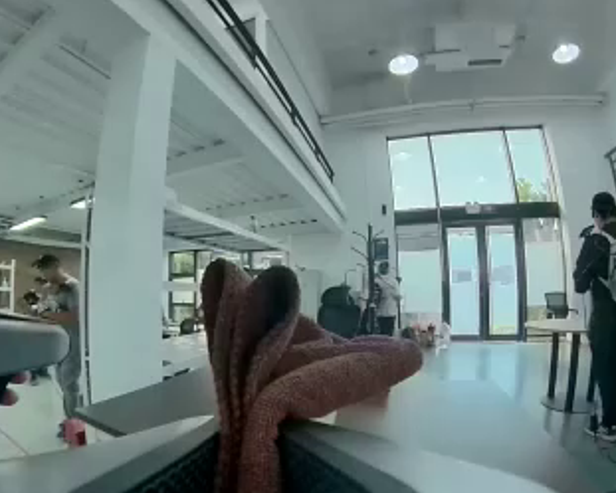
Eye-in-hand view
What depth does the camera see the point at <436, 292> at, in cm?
597.8 cm
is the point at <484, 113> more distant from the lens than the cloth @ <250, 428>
yes
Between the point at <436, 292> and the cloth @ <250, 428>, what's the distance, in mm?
6530 mm
